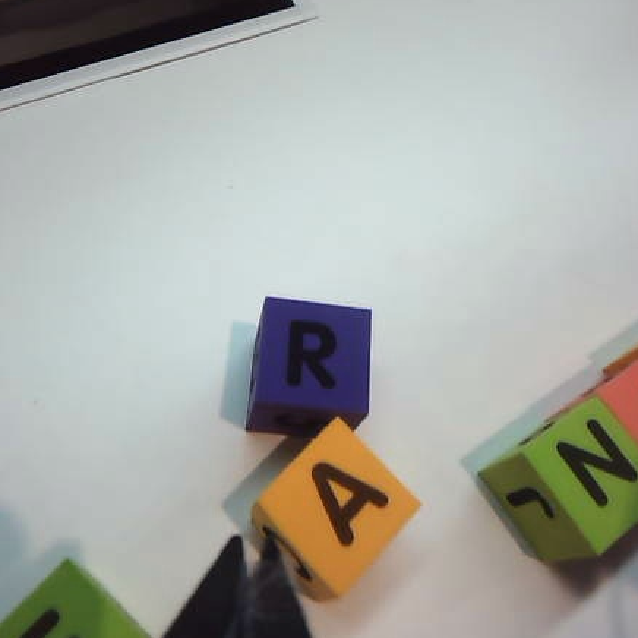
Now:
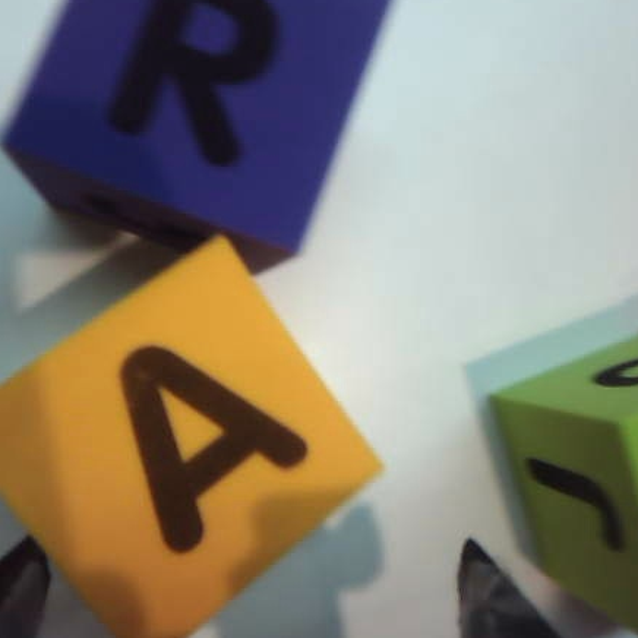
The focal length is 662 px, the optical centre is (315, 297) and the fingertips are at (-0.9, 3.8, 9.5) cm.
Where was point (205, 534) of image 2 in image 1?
[354, 538]
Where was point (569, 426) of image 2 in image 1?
[509, 466]
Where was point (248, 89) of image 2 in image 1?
[330, 359]
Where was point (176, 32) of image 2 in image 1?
[301, 346]
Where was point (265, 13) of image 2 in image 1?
[328, 331]
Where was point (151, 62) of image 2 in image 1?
[295, 358]
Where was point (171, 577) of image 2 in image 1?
[344, 558]
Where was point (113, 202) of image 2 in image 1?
[288, 415]
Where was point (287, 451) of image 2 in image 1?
[380, 500]
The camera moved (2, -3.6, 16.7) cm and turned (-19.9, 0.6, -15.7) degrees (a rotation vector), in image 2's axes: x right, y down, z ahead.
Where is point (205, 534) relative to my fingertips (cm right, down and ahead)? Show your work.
Same point in image 1: (354, 538)
Lens distortion: small
With the camera's turn undone = (354, 538) rotated by (19.9, -0.6, 15.7) degrees = (313, 301)
Parallax in y = 301 - 534 = -233 px
Pixels from centre = 301 - 297 = 4 px
Depth = (focal length × move down - pixels from centre × move ahead) / parallax = (662 × (-3.6) - 4 × 16.7) / (-233) = (-2383.2 - 66.8) / (-233) = -2450 / (-233) = 10.5 cm
Right of the camera = (x - centre x) × depth / focal length = (205 - 315) × 10.5 / 662 = -1.7 cm
Down from the camera = (y - centre y) × depth / focal length = (534 - 297) × 10.5 / 662 = 3.8 cm
From the fingertips = (right, down, depth) - fingertips = (-1.7, 3.8, 10.5) - (-0.9, 3.8, 9.5) = (-0.8, 0.0, 1.0) cm
Between the fingers? maybe
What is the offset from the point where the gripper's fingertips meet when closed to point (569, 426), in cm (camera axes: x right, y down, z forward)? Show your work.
Same point in image 1: (509, 466)
Lens distortion: small
With the camera's turn undone = (509, 466) rotated by (19.9, -0.6, 15.7) degrees = (474, 278)
Parallax in y = 278 - 426 = -148 px
Pixels from centre = 278 - 297 = -19 px
Depth = (focal length × move down - pixels from centre × move ahead) / parallax = (662 × (-3.6) - (-19) × 16.7) / (-148) = (-2383.2 - (-317.3)) / (-148) = -2065.9 / (-148) = 14.0 cm
Right of the camera = (x - centre x) × depth / focal length = (569 - 315) × 14.0 / 662 = 5.4 cm
Down from the camera = (y - centre y) × depth / focal length = (426 - 297) × 14.0 / 662 = 2.7 cm
From the fingertips = (right, down, depth) - fingertips = (5.4, 2.7, 14.0) - (-0.9, 3.8, 9.5) = (6.3, -1.1, 4.5) cm
Between the fingers? no
